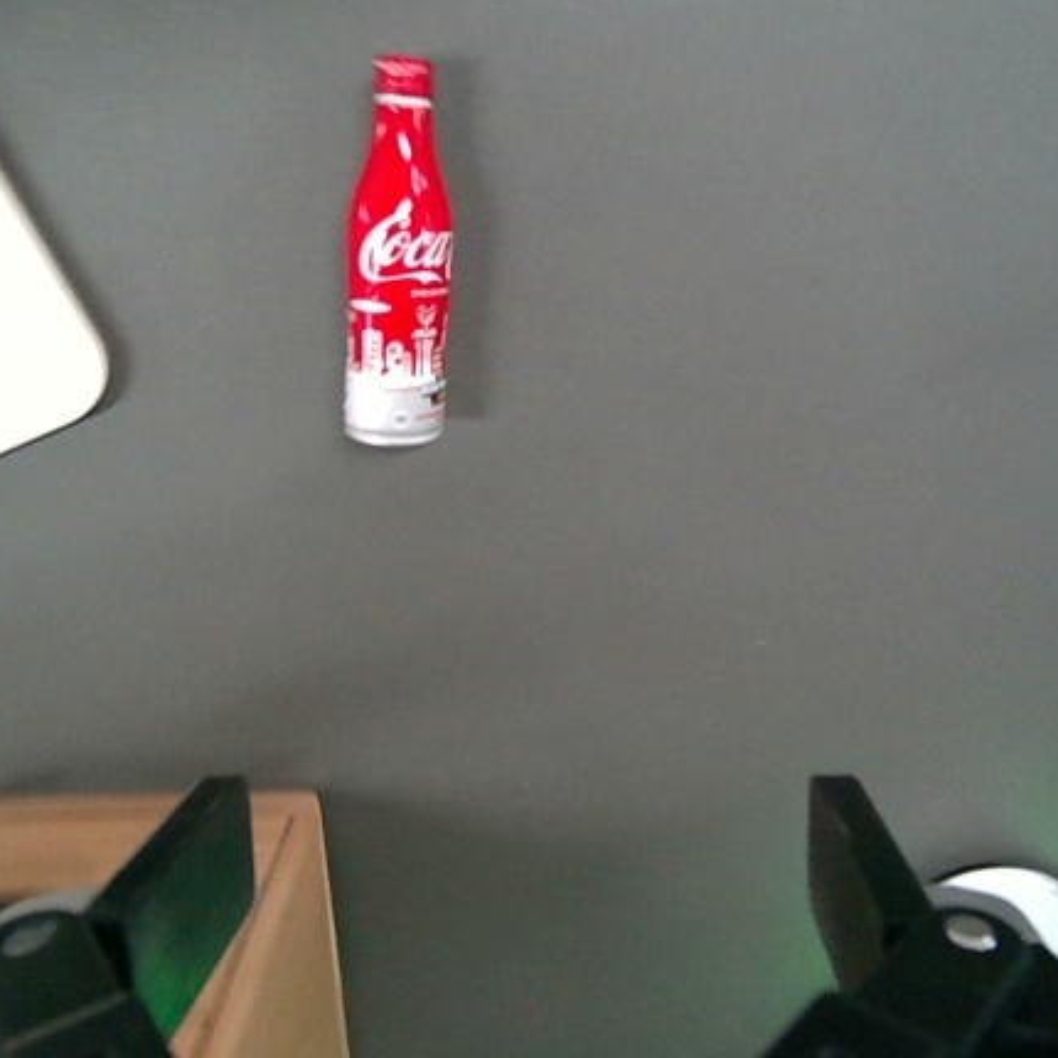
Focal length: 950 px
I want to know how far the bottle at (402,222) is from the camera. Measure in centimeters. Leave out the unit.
44.3
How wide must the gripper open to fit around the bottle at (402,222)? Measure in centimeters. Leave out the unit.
4.9
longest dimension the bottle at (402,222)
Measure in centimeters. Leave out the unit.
18.4
